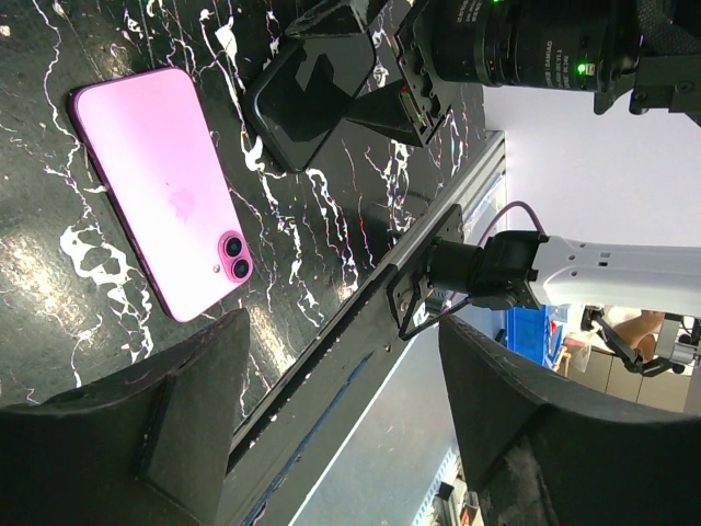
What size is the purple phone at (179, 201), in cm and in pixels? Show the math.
Actual size ≈ 14.3 cm
Edge pixels: (122, 79), (223, 296)
Size in pixels = sqrt((223 - 122)^2 + (296 - 79)^2) = 239 px
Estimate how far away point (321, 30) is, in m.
0.282
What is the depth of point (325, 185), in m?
0.378
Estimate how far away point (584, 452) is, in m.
0.060
